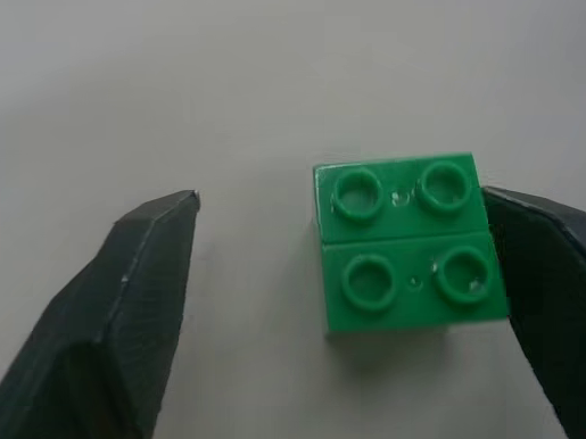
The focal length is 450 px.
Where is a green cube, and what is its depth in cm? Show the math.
Pixel: (407, 251)
Endpoints: (320, 251), (489, 234)
Size in the image = sqrt((489 - 320)^2 + (251 - 234)^2) = 170 px
Actual size: about 3.0 cm
Depth = focal length * actual size / size in the image = 450 * 3.0 / 170 = 7.9 cm
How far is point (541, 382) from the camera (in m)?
0.078
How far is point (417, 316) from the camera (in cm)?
7.8
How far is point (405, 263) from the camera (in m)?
0.079
